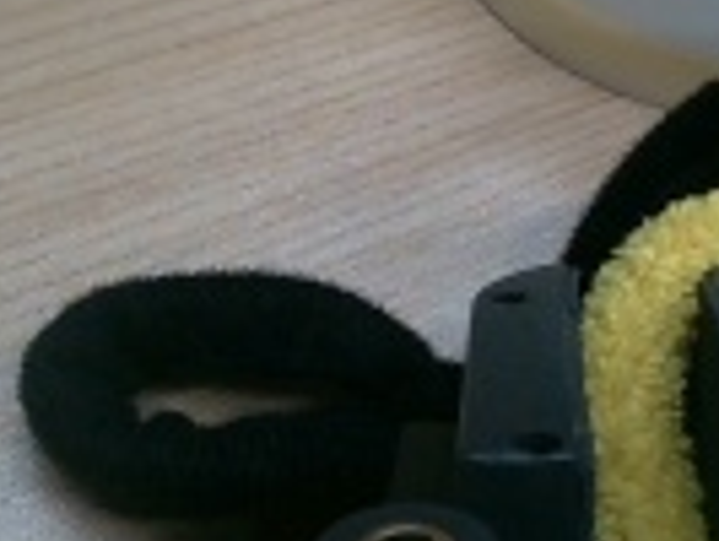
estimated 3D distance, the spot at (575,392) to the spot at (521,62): 7 cm
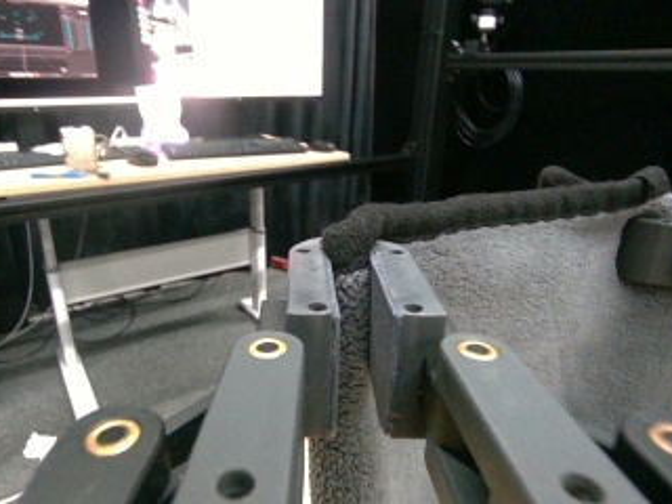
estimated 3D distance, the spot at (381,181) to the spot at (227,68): 63 cm
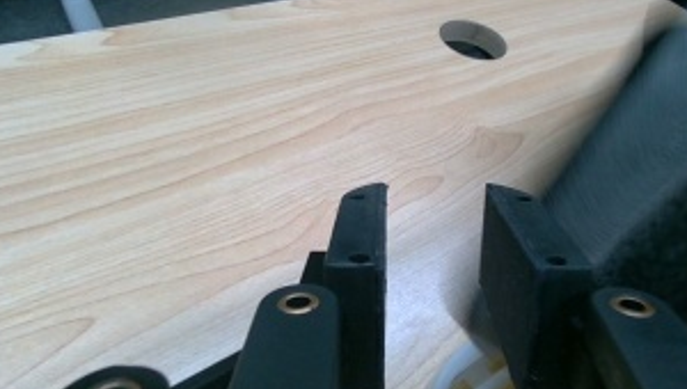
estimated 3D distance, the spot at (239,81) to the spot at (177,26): 6 cm
